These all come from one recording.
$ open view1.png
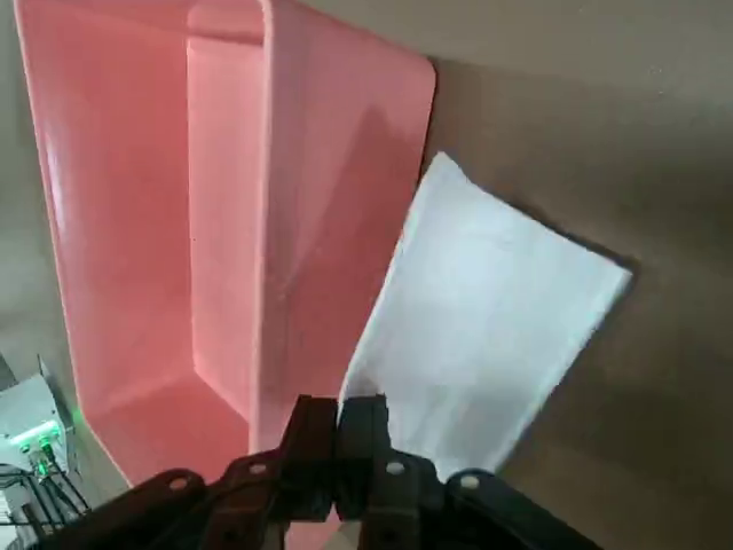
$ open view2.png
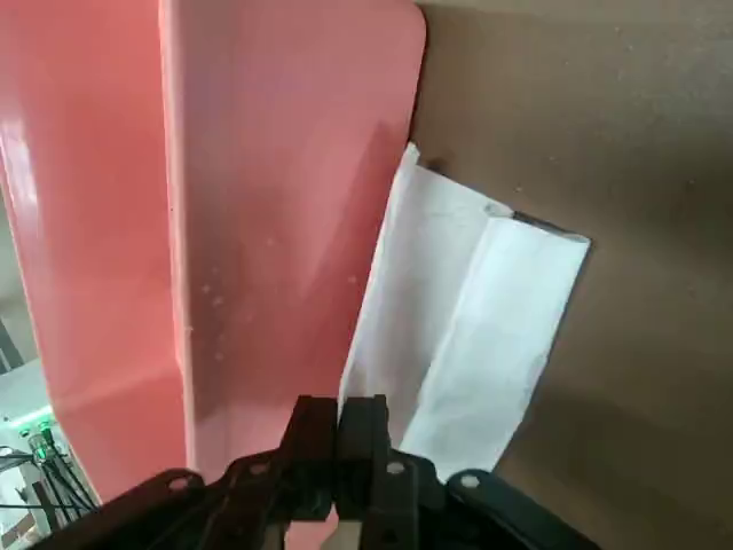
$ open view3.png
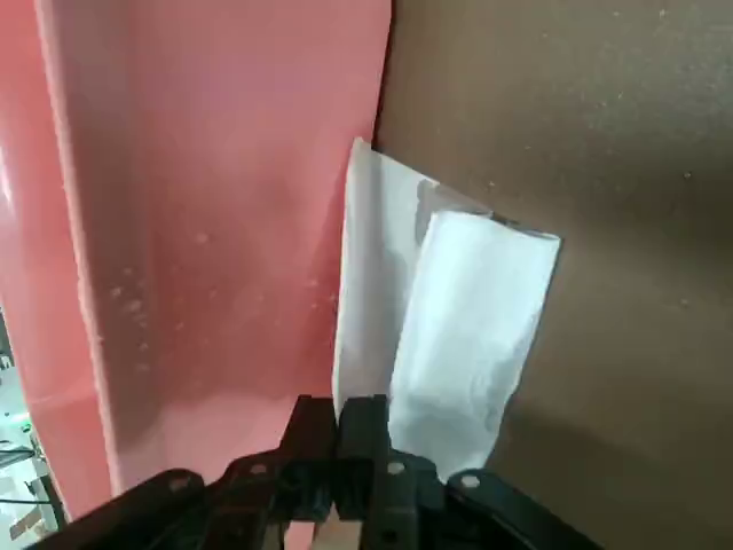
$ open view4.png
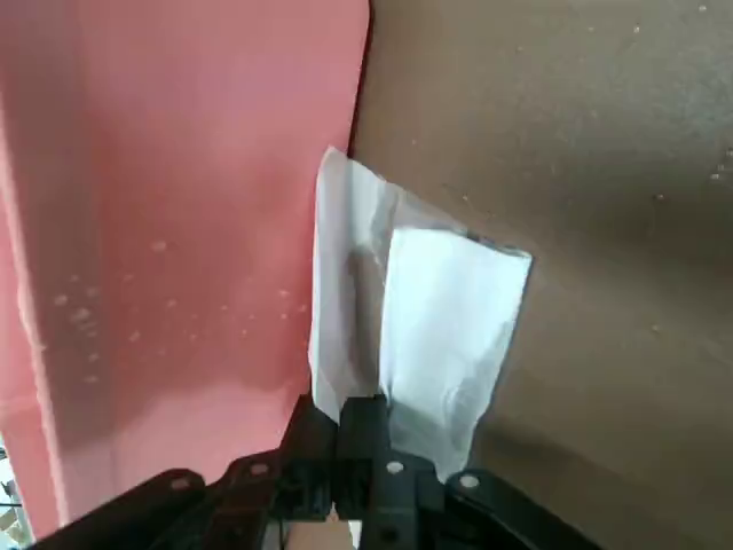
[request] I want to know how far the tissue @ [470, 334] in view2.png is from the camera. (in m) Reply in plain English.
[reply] The depth is 0.173 meters.
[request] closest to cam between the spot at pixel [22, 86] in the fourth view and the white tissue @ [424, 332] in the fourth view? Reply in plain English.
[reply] It looks like the spot at pixel [22, 86] in the fourth view is nearer.
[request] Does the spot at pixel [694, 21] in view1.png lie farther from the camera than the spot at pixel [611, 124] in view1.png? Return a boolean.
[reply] False
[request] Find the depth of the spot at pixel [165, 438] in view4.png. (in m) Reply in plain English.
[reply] Somewhere near 0.140 meters.
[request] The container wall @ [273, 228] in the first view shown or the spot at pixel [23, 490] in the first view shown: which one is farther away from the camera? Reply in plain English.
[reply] The spot at pixel [23, 490] in the first view shown, it's more distant.
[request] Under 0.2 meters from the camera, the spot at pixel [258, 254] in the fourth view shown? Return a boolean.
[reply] True
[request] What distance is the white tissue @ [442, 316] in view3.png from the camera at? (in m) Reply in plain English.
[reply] That's 0.150 meters.
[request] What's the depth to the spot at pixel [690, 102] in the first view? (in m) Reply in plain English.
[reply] The spot at pixel [690, 102] in the first view sits about 0.145 meters away.
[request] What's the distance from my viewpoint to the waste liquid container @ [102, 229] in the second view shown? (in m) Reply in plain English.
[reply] Maybe 0.310 meters.
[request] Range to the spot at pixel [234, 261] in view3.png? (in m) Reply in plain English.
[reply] Maybe 0.128 meters.
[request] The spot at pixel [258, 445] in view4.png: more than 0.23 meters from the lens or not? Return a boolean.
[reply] False
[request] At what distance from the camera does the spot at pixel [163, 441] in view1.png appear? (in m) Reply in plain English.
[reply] That's 0.358 meters.
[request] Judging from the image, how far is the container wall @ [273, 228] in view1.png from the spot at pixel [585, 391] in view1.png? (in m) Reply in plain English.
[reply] 0.147 meters or so.
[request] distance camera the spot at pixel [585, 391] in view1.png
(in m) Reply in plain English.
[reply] Its depth is about 0.190 meters.
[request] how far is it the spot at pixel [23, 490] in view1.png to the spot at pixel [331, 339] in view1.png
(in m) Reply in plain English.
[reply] That's roughly 2.054 meters.
